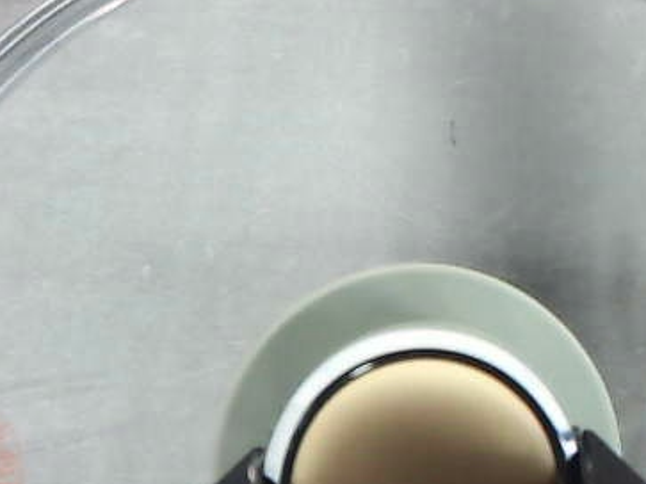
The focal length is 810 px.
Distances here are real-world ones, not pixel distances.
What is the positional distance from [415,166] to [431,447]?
14.83 inches

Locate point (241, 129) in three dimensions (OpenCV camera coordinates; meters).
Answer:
(-0.048, -0.068, 0.501)

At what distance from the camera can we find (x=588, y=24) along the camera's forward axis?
0.482 meters

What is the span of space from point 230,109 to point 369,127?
0.086 meters

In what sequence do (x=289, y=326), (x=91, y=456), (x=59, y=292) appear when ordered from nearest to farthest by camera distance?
1. (x=289, y=326)
2. (x=91, y=456)
3. (x=59, y=292)

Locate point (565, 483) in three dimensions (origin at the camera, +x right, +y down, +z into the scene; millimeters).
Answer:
(33, 33, 107)

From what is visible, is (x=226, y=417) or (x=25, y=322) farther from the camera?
(x=25, y=322)

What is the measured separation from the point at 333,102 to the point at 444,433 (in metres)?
0.403

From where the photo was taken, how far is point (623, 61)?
471 mm

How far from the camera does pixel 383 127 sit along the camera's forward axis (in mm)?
486

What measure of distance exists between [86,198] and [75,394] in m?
0.115

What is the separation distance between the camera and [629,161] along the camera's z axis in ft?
1.488

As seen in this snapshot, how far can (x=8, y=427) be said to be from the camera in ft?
1.553

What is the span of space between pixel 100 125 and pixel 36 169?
45 millimetres

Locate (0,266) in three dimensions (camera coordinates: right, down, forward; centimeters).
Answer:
(-18.4, 1.4, 50.1)

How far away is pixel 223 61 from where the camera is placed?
1.689 feet

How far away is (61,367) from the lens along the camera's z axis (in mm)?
479

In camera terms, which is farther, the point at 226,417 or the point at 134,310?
the point at 134,310

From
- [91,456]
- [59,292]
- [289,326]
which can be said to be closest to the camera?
[289,326]

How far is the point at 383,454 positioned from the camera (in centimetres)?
10.9

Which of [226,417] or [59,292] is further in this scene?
[59,292]

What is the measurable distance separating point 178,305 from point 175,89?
13.4 cm

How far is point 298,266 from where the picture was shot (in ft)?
1.548
